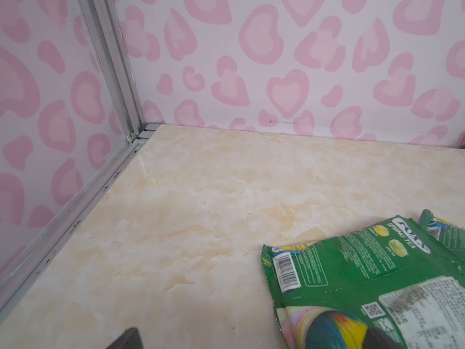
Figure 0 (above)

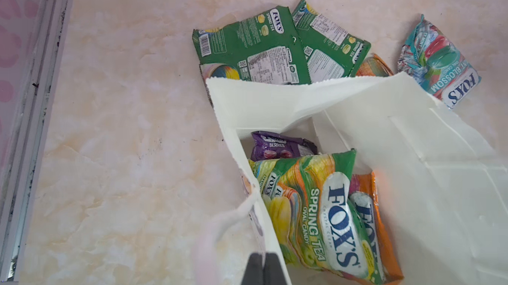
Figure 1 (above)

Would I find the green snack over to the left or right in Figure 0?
right
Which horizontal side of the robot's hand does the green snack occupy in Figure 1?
right
